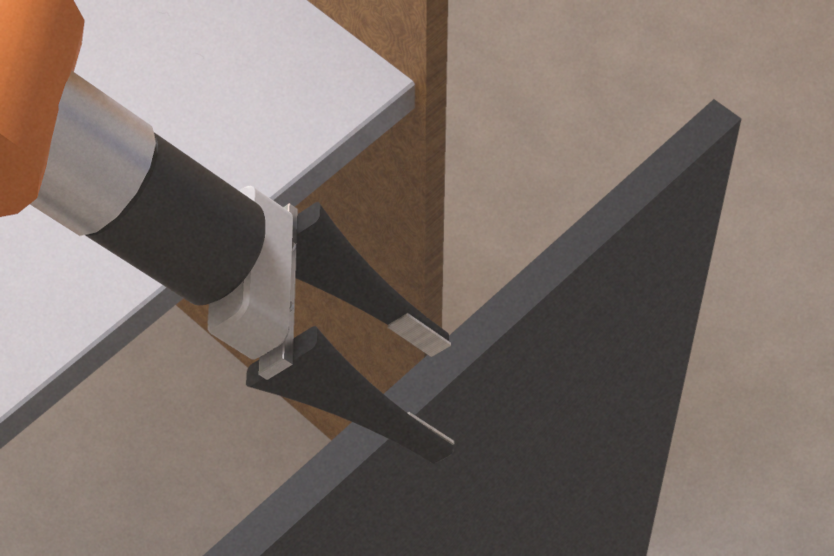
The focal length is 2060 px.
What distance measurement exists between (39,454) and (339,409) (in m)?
1.080

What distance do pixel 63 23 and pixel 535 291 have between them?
1.194 feet

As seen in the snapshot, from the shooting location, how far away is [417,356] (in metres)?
1.647

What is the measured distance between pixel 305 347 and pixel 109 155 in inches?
4.70

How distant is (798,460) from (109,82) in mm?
847

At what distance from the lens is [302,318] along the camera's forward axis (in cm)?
178.0

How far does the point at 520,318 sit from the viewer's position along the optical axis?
1073 millimetres

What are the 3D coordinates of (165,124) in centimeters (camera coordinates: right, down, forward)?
(-16.3, -10.0, 133.5)

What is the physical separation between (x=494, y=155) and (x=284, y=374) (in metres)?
1.257

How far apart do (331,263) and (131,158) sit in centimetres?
14.0

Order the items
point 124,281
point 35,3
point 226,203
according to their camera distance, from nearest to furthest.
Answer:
point 35,3 → point 226,203 → point 124,281

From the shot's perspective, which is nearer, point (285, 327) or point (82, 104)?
point (82, 104)

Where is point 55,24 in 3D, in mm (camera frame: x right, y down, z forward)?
(-139, -97, 791)

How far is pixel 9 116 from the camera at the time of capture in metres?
0.760

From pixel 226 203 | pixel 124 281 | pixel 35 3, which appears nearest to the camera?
pixel 35 3

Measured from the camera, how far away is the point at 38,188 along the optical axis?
78.3 centimetres

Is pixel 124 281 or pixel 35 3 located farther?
pixel 124 281

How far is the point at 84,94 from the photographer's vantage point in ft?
2.633

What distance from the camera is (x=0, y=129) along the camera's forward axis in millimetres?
754

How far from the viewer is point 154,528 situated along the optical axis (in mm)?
1878

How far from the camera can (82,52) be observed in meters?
1.368

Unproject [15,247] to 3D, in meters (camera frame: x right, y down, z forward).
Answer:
(-0.251, -0.019, 1.283)

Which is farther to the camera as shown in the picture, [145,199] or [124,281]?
[124,281]
